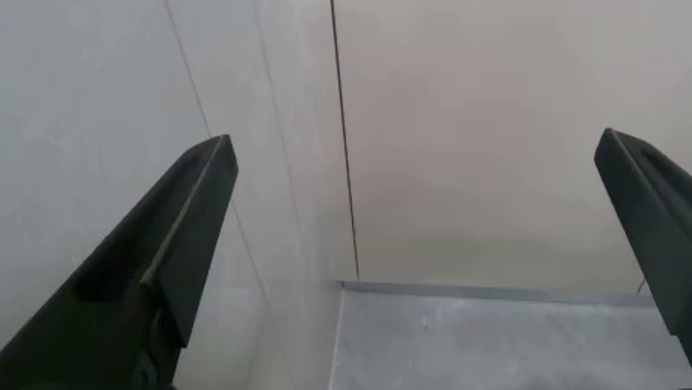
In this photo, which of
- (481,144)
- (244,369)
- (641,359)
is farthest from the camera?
(641,359)

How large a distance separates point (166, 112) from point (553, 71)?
0.342 m

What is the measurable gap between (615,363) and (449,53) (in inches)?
22.11

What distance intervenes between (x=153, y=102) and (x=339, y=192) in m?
0.367

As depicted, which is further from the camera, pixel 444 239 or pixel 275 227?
pixel 444 239

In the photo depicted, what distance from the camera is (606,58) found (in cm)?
40.7

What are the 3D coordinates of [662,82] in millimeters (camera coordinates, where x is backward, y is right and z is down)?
(-420, 287, -102)

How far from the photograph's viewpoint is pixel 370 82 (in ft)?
1.457

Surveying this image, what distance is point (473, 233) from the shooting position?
60.5 cm

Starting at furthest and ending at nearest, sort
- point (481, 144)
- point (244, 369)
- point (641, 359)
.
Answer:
point (641, 359) > point (481, 144) > point (244, 369)

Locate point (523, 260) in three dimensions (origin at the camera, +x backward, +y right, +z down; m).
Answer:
(-0.641, 0.235, 0.086)

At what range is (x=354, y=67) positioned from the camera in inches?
17.08

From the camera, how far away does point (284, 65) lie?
38.0cm

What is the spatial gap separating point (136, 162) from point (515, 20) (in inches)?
12.60

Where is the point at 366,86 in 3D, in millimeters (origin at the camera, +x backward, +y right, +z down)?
(-449, 19, -99)

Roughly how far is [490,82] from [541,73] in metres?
0.046

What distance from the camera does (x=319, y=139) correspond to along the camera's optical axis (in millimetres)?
504

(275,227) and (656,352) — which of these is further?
(656,352)

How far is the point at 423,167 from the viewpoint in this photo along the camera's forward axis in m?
0.525

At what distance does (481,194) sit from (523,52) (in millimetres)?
185

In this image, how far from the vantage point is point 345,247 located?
2.117 feet

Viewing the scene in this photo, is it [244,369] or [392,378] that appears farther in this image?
[392,378]

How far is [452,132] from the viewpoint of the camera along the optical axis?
48.5 centimetres
